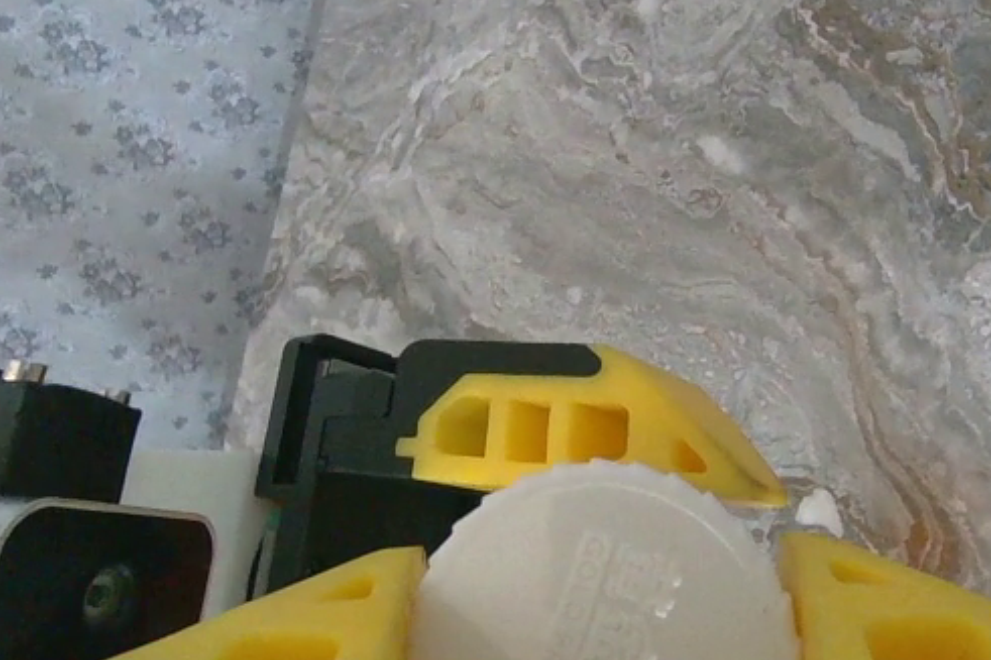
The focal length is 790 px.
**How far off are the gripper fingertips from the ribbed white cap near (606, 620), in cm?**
1.7 cm

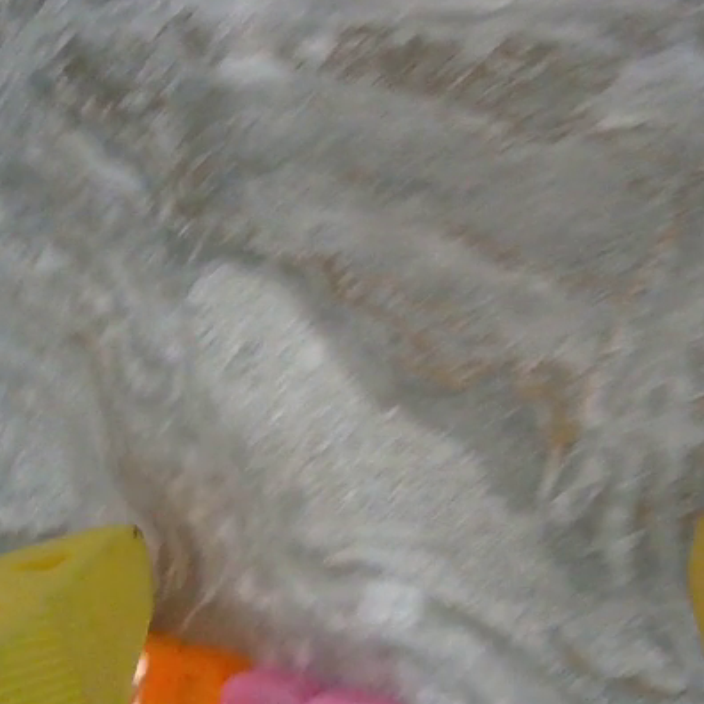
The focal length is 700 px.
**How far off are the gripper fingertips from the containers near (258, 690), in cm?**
16.7 cm

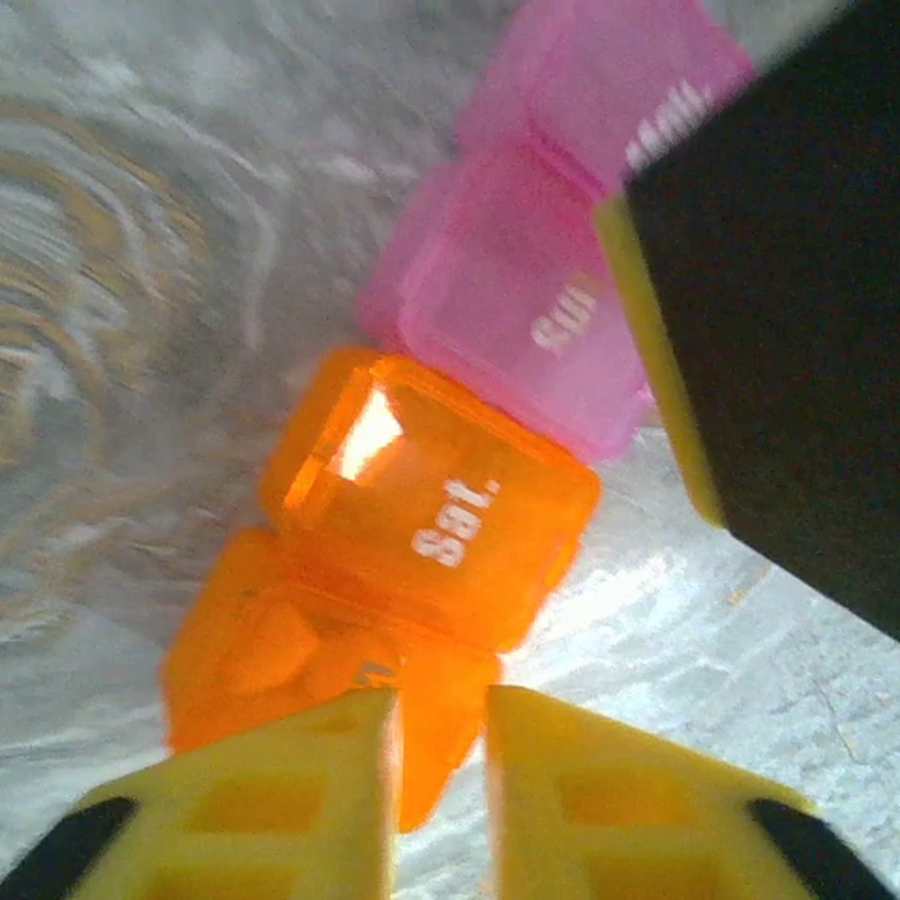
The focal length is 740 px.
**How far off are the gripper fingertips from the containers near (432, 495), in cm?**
2.9 cm

